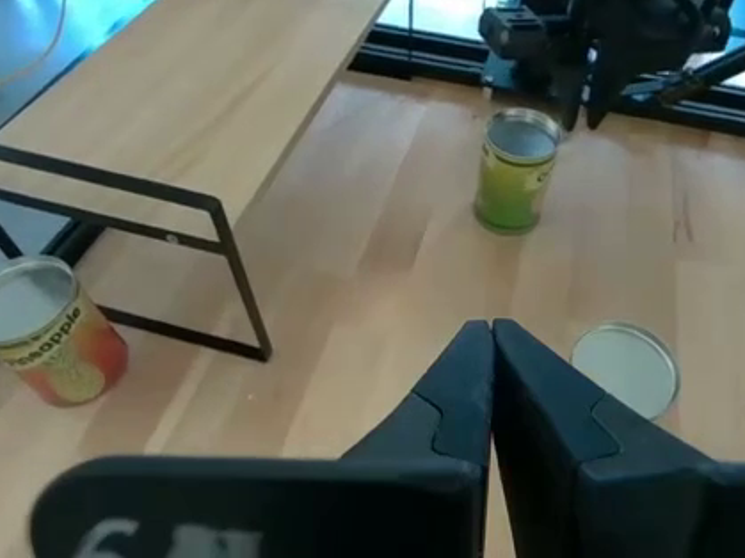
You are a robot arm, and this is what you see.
Prompt: Reading the scene right to left like a line of text, which comes first, the orange can seen at (x=32, y=318) or the green can seen at (x=523, y=132)?
a. the green can b. the orange can
Response: a

Prompt: Were the wrist camera rolled upside down about its lens axis, would the orange can seen at (x=32, y=318) show up to the left or right of the green can seen at (x=523, y=132)?
a. right b. left
Response: a

